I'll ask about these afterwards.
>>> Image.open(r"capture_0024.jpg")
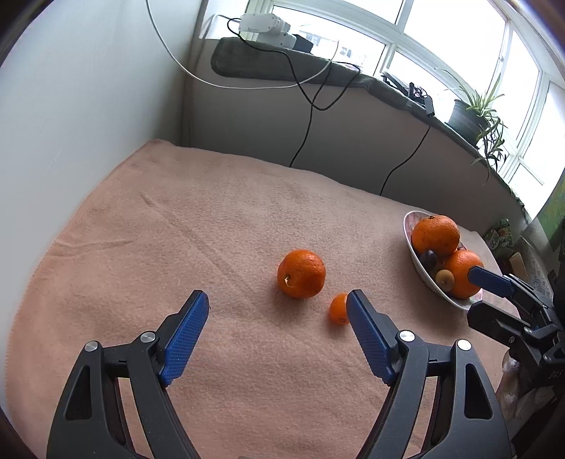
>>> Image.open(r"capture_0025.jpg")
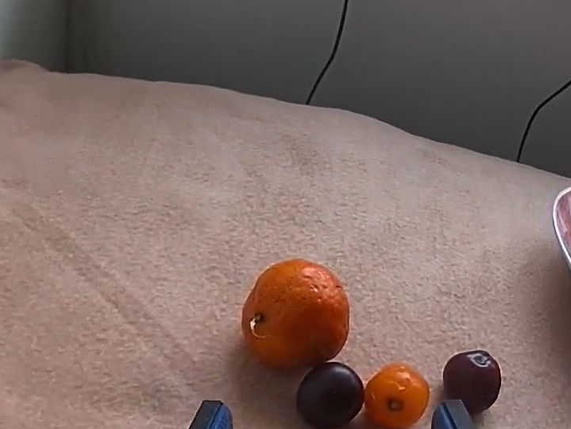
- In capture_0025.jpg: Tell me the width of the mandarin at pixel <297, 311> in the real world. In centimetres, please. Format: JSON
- {"estimate_cm": 3.9}
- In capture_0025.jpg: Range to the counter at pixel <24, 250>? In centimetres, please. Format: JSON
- {"estimate_cm": 18.3}
